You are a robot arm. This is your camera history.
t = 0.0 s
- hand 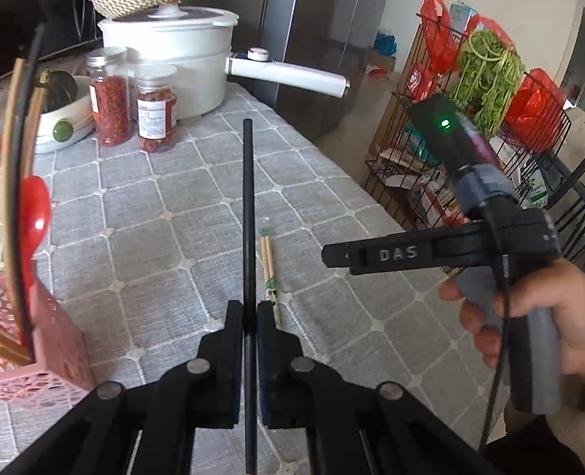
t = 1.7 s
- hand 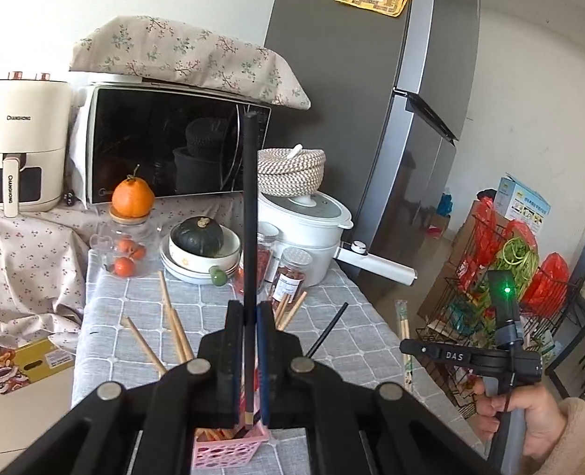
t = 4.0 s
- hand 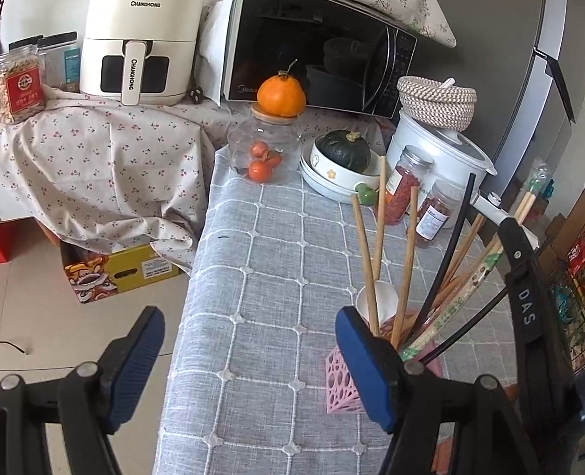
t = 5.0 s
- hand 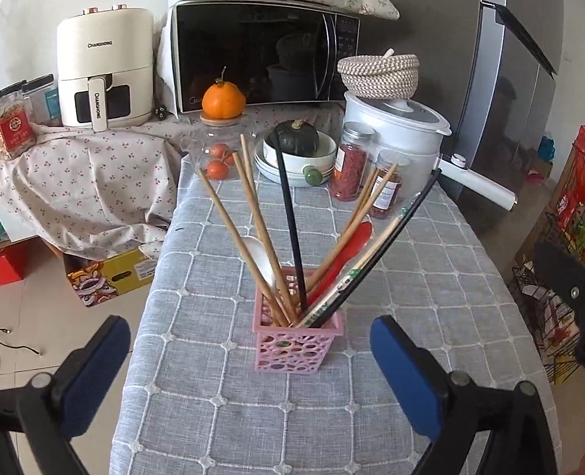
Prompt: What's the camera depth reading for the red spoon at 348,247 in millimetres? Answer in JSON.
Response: {"value_mm": 265}

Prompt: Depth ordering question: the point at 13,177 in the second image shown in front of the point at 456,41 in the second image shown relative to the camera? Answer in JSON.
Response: {"value": true}

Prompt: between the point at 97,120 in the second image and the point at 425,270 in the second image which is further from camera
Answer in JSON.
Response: {"value": "point at 425,270 in the second image"}

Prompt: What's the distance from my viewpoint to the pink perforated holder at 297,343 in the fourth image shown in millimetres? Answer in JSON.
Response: {"value_mm": 249}

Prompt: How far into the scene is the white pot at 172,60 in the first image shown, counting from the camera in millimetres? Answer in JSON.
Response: {"value_mm": 320}

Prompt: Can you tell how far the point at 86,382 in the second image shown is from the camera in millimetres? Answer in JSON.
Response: {"value_mm": 277}

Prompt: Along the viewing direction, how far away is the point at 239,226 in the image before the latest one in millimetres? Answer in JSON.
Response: {"value_mm": 409}

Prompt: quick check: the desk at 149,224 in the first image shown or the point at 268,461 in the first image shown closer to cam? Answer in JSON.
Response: {"value": "point at 268,461 in the first image shown"}

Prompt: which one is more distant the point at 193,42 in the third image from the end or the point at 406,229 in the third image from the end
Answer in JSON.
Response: {"value": "point at 406,229 in the third image from the end"}

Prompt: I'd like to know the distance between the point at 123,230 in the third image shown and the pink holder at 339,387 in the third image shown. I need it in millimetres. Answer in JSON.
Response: {"value_mm": 511}

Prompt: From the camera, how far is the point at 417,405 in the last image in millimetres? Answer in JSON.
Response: {"value_mm": 73}

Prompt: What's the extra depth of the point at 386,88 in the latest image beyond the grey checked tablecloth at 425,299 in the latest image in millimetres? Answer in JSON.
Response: {"value_mm": 73}

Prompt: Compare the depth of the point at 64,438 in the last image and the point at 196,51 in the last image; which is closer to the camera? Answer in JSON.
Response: {"value": "point at 64,438 in the last image"}

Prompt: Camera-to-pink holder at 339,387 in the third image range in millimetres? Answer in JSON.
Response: {"value_mm": 241}

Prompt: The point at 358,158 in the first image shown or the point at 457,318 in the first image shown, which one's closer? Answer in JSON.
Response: {"value": "point at 457,318 in the first image shown"}

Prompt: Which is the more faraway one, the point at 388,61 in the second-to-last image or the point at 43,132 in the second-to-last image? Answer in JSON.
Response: {"value": "point at 388,61 in the second-to-last image"}

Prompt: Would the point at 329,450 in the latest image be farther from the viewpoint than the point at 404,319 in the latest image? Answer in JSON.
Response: {"value": false}

